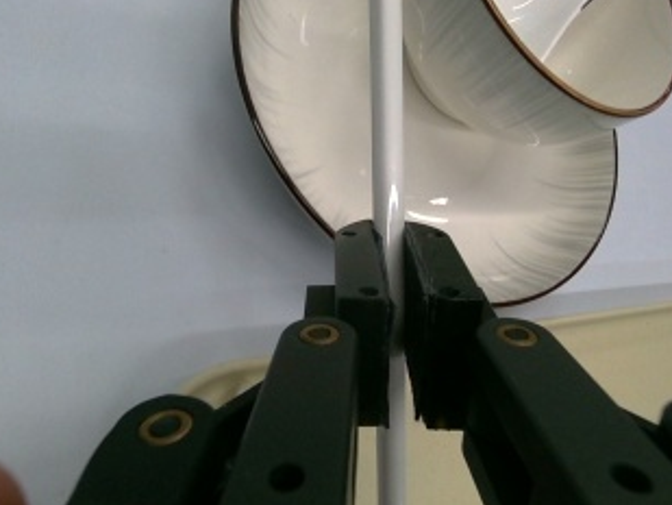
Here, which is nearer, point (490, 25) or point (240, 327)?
point (490, 25)

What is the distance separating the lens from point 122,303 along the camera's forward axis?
0.484ft

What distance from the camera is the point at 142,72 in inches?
6.55

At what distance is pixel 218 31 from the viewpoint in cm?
18.2

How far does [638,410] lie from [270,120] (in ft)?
0.728

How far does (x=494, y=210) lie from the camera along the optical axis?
0.211m

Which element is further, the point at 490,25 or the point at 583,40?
the point at 583,40

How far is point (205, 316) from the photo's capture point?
0.157m

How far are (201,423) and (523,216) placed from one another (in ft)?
0.627

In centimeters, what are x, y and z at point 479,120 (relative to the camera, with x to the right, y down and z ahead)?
(5.2, -4.8, 17.2)

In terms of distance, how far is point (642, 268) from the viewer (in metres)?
0.259

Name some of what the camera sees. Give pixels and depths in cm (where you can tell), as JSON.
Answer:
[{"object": "stick", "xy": [386, 101], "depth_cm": 9.7}, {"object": "white bowl", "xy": [555, 59]}, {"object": "saucer", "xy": [316, 146], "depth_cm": 17.7}]

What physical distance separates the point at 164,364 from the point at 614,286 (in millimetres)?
224

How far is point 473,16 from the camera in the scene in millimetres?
139

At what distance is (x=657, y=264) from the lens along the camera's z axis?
26.6cm

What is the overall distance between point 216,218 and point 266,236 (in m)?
0.019

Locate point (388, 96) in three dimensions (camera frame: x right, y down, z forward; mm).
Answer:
(11, -32, 97)
